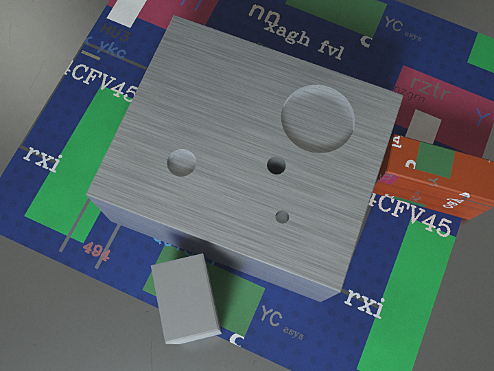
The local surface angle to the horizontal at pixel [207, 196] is 0 deg.
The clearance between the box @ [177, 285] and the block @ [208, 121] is 0.7 centimeters.
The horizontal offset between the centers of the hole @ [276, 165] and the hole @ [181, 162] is 4.5 centimeters.
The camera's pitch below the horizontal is 73 deg.
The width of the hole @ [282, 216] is 0.6 centimeters.
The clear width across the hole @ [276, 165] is 0.9 centimeters.
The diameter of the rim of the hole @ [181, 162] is 1.4 centimeters.
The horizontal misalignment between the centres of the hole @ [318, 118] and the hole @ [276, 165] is 3.2 centimeters.
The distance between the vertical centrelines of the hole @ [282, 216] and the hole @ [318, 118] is 5.3 centimeters.
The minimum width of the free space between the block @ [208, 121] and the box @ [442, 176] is 0.5 centimeters.
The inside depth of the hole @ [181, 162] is 0.5 centimeters.
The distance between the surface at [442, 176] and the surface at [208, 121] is 12.3 centimeters.
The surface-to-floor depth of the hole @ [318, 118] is 0.5 centimeters.
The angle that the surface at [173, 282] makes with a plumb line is 90 deg.
